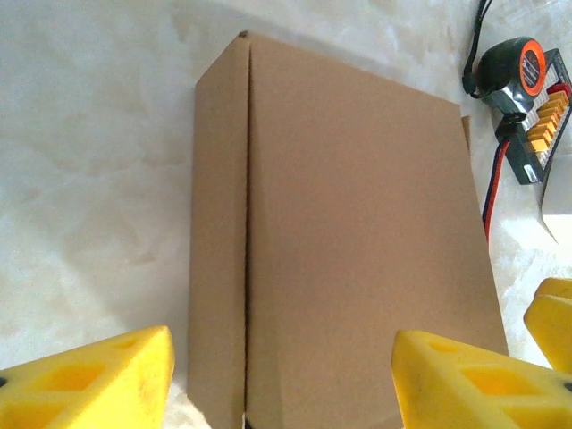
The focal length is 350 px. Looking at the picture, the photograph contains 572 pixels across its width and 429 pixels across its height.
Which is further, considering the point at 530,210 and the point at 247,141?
the point at 530,210

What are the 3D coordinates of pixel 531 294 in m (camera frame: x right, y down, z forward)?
(0.255, 0.078, 0.353)

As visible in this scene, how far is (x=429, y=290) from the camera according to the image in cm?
16.3

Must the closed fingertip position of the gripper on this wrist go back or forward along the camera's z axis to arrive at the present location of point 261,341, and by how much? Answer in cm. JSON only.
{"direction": "forward", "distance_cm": 3.0}

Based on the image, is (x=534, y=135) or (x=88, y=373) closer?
(x=88, y=373)

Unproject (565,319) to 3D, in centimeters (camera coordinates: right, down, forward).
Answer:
(11.1, 4.0, 13.6)

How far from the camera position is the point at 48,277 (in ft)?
0.456

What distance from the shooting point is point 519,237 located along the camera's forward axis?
34.4 centimetres

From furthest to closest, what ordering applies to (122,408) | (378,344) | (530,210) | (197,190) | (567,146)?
(567,146), (530,210), (197,190), (378,344), (122,408)

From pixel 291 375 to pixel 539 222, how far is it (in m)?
0.372

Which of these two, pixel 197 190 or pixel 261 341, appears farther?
pixel 197 190

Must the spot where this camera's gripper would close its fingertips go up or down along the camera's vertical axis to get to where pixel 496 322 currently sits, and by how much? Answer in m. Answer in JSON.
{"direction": "down", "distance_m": 0.022}

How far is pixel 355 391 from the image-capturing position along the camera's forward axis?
0.428ft

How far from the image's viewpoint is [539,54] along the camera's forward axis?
0.970ft

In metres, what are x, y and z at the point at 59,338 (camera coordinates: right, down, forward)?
(-0.089, 0.049, 0.140)

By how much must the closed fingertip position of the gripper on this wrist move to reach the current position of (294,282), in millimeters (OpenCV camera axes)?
(4, -11, 32)

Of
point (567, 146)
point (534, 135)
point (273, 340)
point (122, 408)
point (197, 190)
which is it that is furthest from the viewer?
point (567, 146)

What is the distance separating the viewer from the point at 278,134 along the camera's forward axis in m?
0.132

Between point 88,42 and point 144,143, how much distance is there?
4.7cm

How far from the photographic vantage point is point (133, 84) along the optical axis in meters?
0.159

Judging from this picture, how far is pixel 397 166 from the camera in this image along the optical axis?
166 millimetres

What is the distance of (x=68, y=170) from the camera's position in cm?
14.4

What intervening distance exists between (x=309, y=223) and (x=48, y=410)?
9.5 cm

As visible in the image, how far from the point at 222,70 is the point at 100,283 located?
10.3 cm

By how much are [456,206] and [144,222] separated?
15.8 cm

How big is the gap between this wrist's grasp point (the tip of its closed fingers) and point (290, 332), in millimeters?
28

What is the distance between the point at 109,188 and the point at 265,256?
7.9 cm
